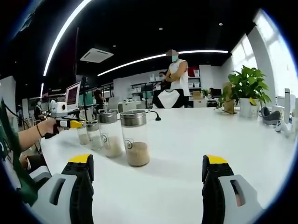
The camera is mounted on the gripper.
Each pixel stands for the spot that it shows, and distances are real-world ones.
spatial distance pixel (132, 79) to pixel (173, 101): 482 centimeters.
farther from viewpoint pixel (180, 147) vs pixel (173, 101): Pixel (173, 101).
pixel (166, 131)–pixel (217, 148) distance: 23 centimeters.
